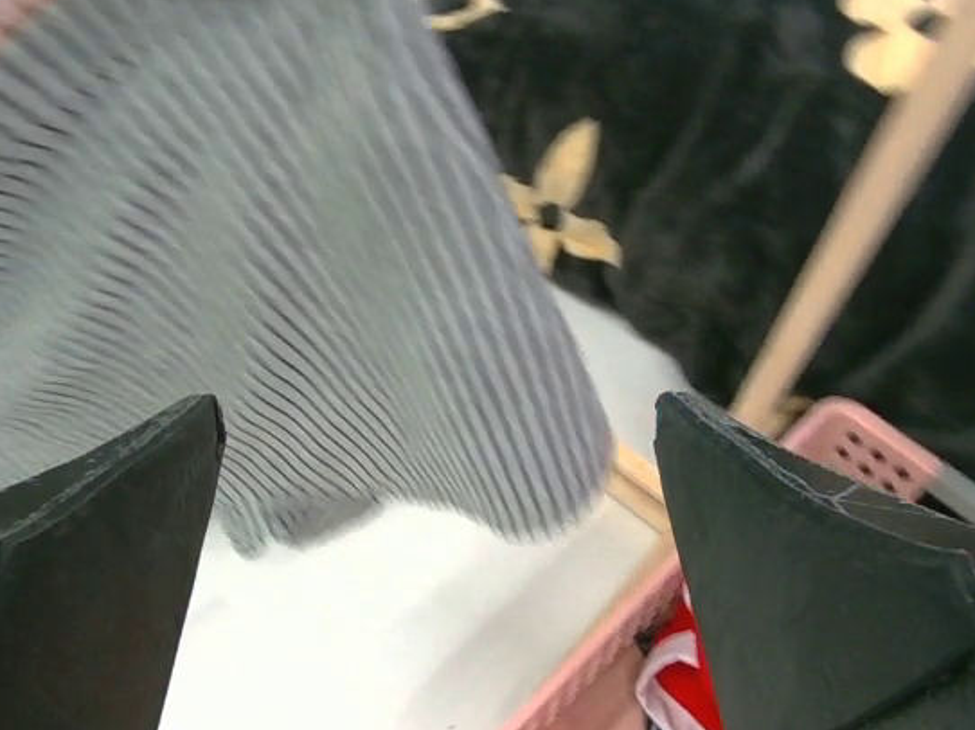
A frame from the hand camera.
Q: distance camera the pink basket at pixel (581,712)
Tell me briefly.
A: The camera is 41.0 centimetres from the pink basket.
